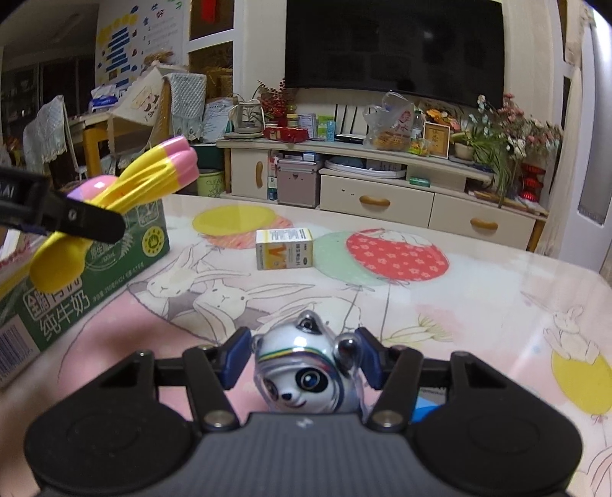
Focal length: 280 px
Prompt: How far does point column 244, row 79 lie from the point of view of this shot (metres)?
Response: 1.37 m

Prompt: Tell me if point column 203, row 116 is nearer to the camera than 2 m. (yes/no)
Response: yes

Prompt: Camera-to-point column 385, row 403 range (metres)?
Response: 0.06 m

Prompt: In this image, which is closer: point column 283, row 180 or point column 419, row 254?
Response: point column 419, row 254

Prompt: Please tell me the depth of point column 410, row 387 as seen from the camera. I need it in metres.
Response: 0.07 m

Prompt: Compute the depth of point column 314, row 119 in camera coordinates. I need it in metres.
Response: 1.27 m

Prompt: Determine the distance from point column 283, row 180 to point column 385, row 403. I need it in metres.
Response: 1.32 m

